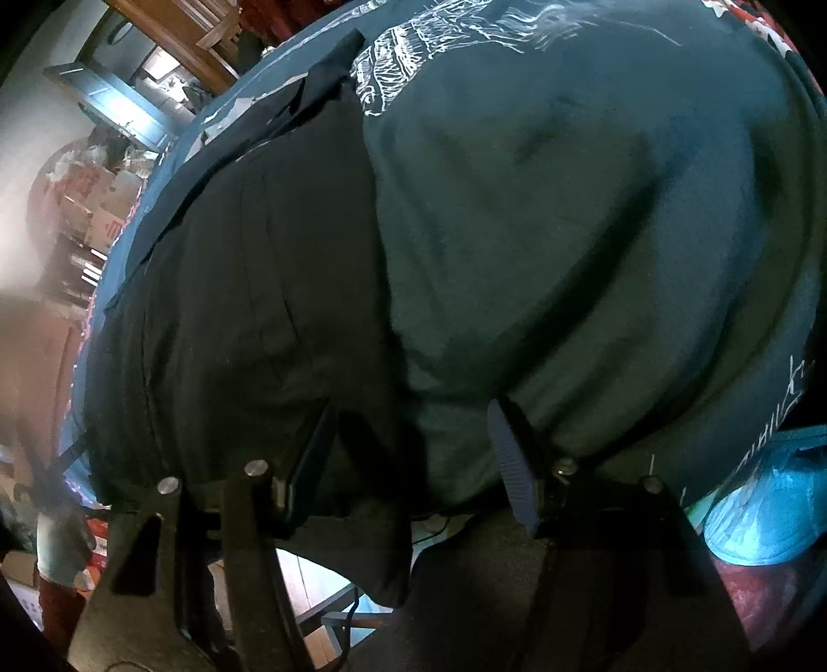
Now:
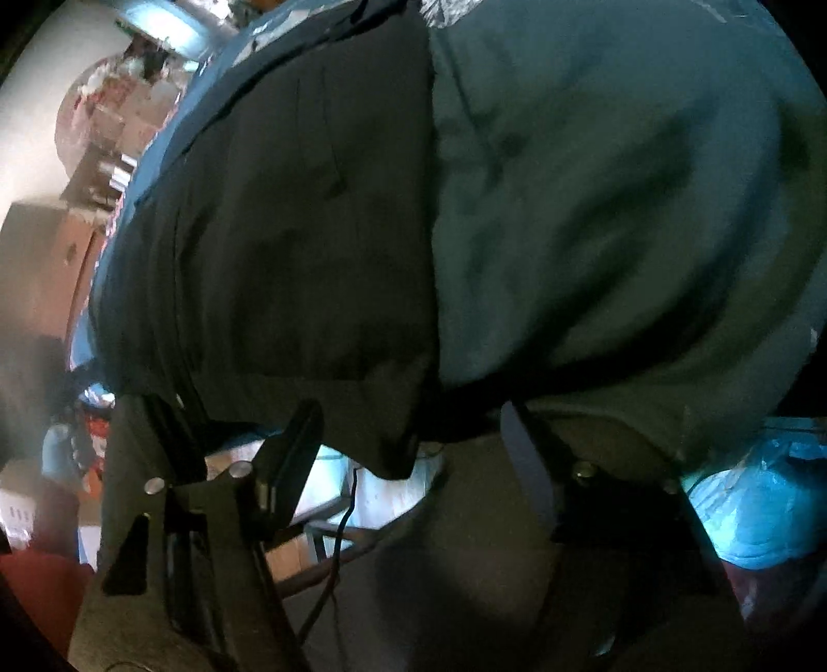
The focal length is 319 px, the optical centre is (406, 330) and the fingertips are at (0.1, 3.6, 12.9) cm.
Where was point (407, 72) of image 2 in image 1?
[348, 169]
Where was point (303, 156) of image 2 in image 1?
[249, 280]
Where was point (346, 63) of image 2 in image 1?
[287, 165]
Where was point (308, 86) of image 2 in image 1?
[251, 195]
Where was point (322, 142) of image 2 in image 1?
[268, 262]
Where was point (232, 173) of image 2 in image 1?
[187, 292]
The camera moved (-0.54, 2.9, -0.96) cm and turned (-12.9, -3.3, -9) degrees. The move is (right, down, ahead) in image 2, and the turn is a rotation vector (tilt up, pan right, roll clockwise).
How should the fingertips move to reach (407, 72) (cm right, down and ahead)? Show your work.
In image 1: (348, 169)
Lens distortion: too large to triangulate
Estimated depth ≈ 13.5 cm
Right of the camera ≈ 0.0 cm
Down from the camera ≈ -14.4 cm
Offset = (right, down, depth) - fingertips = (0.0, -14.4, 13.5) - (0.1, 3.6, 12.9) = (-0.1, -18.0, 0.6) cm
Between the fingers? no
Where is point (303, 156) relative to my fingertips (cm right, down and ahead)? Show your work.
In image 1: (249, 280)
Lens distortion: too large to triangulate
Estimated depth ≈ 15.8 cm
Right of the camera ≈ -6.0 cm
Down from the camera ≈ -10.1 cm
Offset = (right, down, depth) - fingertips = (-6.0, -10.1, 15.8) - (0.1, 3.6, 12.9) = (-6.1, -13.7, 2.9) cm
Between the fingers? no
